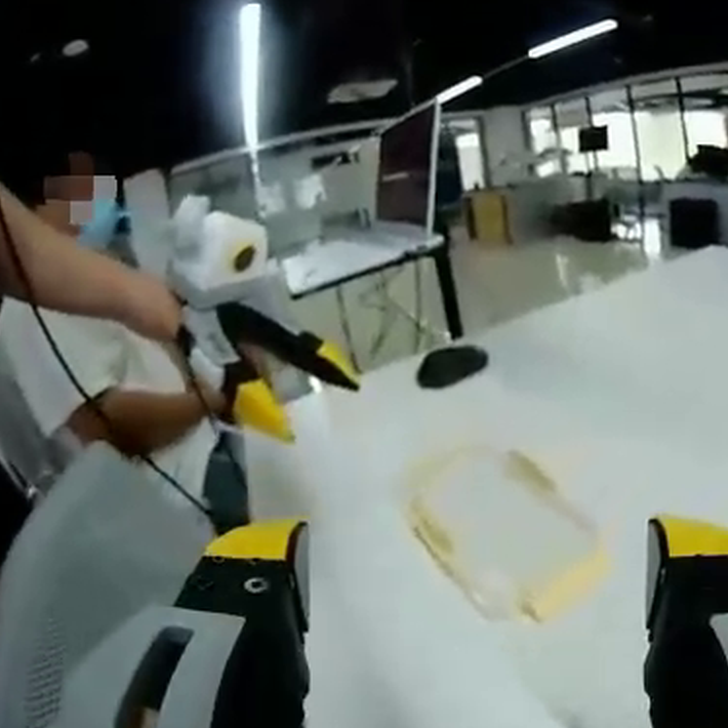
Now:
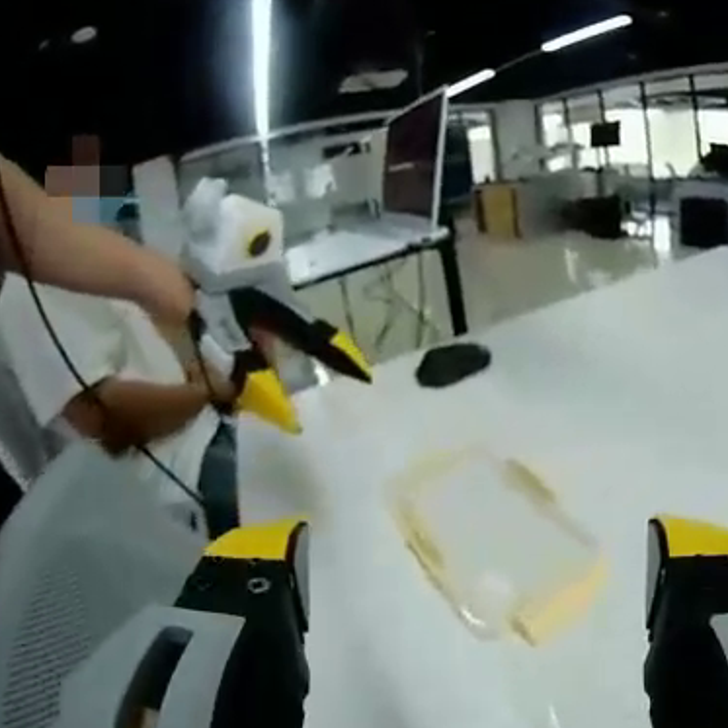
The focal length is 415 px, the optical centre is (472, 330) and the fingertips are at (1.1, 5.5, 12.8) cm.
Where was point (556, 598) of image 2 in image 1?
[560, 580]
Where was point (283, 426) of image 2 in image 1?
[276, 435]
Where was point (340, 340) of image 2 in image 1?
[328, 351]
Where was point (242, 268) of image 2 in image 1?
[228, 283]
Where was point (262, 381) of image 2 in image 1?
[253, 391]
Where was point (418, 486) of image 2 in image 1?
[426, 480]
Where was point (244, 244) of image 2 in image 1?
[229, 260]
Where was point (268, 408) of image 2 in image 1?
[260, 418]
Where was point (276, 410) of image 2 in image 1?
[268, 420]
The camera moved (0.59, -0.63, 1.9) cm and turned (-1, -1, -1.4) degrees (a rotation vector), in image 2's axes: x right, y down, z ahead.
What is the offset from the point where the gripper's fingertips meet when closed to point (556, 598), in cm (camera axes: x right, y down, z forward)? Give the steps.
In image 1: (560, 580)
Lens distortion: too large to triangulate
Estimated depth ≈ 22.5 cm
Right of the camera ≈ 5.5 cm
Down from the camera ≈ 17.5 cm
From the fingertips = (right, down, depth) - fingertips = (5.5, 17.5, 22.5) - (1.1, 5.5, 12.8) = (4.4, 12.0, 9.7) cm
Between the fingers? no
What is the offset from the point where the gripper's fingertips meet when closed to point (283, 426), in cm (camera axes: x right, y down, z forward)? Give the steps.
In image 1: (276, 435)
Lens distortion: too large to triangulate
Estimated depth ≈ 25.6 cm
Right of the camera ≈ -12.8 cm
Down from the camera ≈ 6.5 cm
From the fingertips = (right, down, depth) - fingertips = (-12.8, 6.5, 25.6) - (1.1, 5.5, 12.8) = (-13.9, 1.0, 12.8) cm
Between the fingers? no
